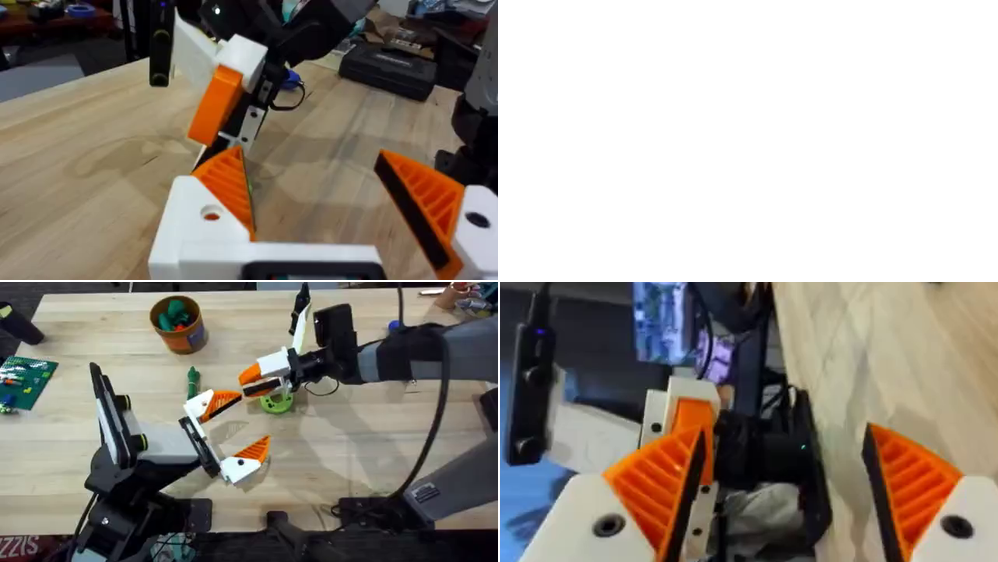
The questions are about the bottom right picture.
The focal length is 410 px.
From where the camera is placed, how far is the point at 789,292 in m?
0.688

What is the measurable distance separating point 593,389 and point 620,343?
0.870 ft

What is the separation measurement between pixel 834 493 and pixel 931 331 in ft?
0.677

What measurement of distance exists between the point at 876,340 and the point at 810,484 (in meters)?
0.184

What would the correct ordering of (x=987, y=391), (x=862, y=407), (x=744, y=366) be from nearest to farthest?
1. (x=987, y=391)
2. (x=862, y=407)
3. (x=744, y=366)

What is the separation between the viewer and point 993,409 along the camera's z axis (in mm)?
219

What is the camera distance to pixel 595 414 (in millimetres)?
347

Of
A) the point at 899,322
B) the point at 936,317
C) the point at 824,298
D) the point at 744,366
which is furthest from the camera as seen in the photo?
the point at 744,366

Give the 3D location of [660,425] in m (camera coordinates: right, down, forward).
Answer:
(-0.065, 0.002, 0.307)

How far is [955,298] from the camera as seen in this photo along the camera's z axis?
0.258 metres

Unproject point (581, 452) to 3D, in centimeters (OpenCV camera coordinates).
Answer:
(-13.9, 2.5, 35.3)

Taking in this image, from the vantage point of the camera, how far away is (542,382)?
13.49 inches

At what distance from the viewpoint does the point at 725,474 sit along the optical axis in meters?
0.421

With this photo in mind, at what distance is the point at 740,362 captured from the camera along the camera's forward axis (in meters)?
0.972

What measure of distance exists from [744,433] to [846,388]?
0.116m

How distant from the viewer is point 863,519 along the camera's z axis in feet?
1.176

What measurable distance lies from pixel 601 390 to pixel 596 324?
330mm

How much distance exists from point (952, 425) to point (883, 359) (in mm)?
112

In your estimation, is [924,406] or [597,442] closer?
[924,406]

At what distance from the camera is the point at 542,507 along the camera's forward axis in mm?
1774

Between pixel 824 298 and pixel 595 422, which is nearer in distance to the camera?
pixel 595 422

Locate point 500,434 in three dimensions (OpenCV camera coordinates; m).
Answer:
(-1.055, 0.051, 1.812)

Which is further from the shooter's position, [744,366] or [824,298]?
[744,366]
